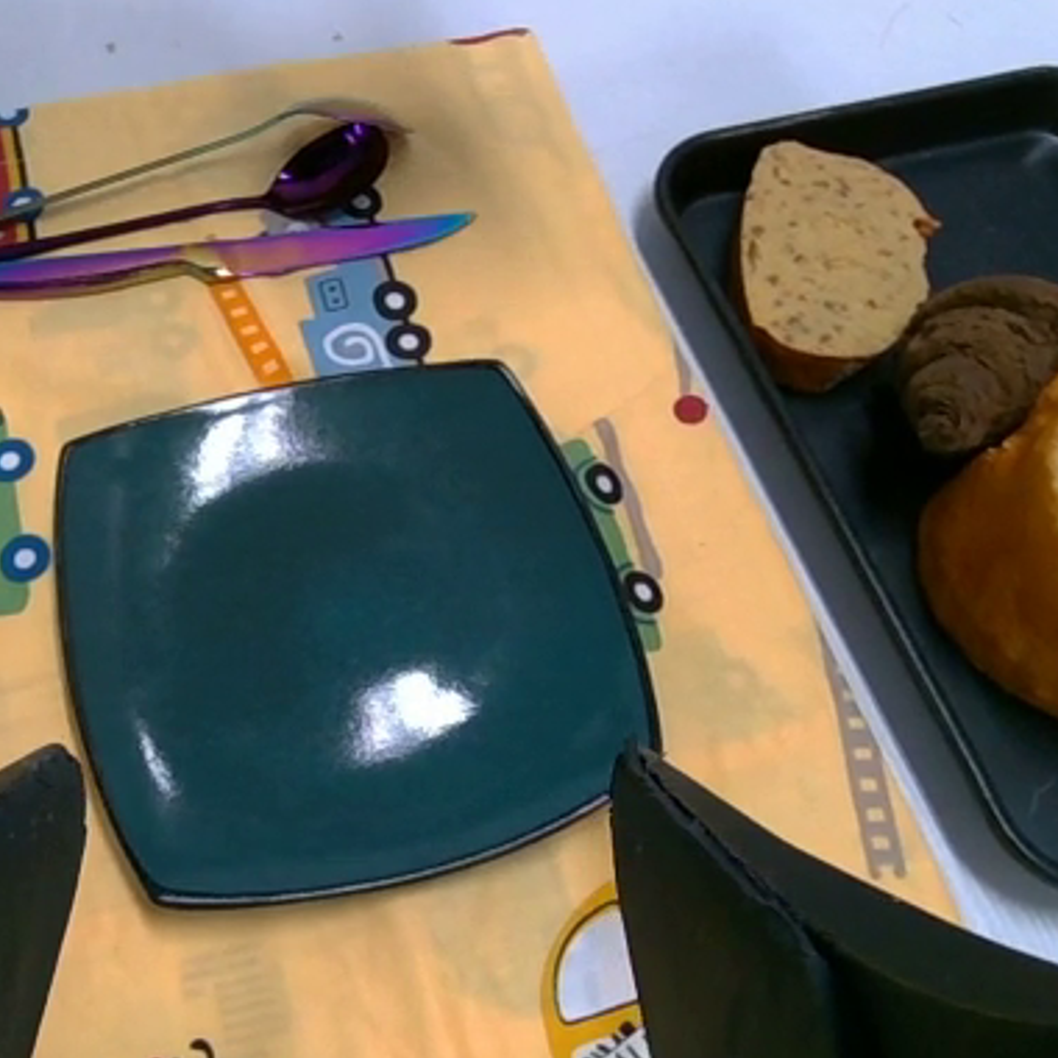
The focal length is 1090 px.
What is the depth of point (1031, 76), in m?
0.491
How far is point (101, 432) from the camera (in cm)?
38.0
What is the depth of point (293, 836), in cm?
33.6
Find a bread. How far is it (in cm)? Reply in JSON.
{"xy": [833, 232], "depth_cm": 44.3}
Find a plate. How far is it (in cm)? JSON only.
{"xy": [357, 666], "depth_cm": 35.7}
